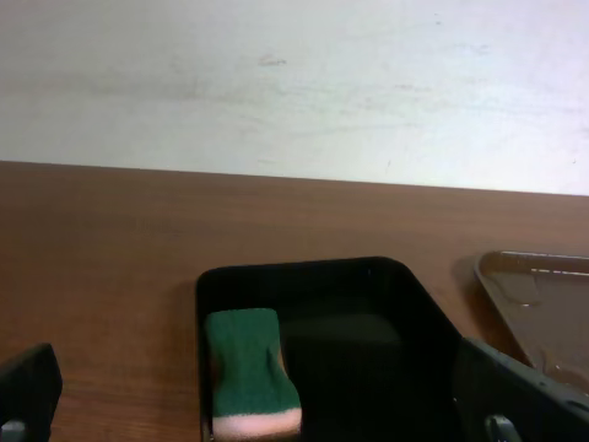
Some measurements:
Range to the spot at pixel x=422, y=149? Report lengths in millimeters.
around 611 millimeters
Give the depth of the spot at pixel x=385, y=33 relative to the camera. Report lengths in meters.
around 0.535 meters
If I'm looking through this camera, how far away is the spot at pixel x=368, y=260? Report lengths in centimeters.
around 36.2 centimeters
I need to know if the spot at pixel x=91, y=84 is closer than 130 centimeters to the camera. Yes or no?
yes
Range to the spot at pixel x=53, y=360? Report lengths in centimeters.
around 8.9 centimeters
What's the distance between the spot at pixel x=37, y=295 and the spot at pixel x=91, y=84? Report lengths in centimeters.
around 35.2 centimeters
